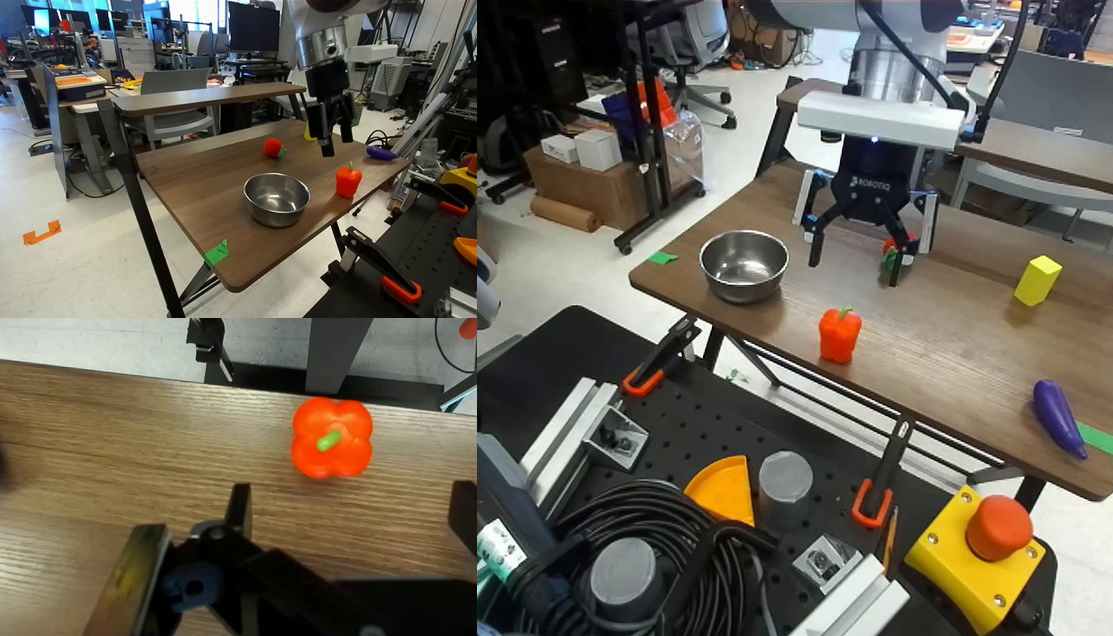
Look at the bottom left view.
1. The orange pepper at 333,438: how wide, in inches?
Approximately 1.6 in.
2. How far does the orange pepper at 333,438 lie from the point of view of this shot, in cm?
Maybe 19.1 cm.
